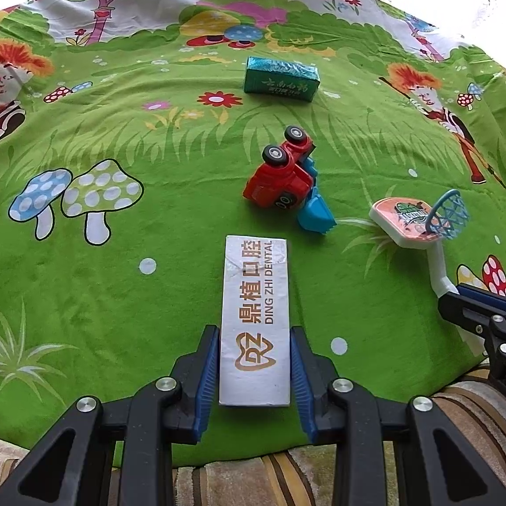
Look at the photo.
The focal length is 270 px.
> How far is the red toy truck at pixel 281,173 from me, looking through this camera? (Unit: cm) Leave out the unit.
14.3
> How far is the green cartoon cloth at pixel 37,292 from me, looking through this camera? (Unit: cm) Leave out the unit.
12.0
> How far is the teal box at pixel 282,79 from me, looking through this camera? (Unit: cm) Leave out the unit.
21.1
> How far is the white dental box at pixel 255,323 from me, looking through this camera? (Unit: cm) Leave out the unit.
11.6
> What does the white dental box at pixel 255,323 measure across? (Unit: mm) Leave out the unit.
30
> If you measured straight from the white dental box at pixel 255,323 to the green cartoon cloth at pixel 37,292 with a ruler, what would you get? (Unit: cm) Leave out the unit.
12.5
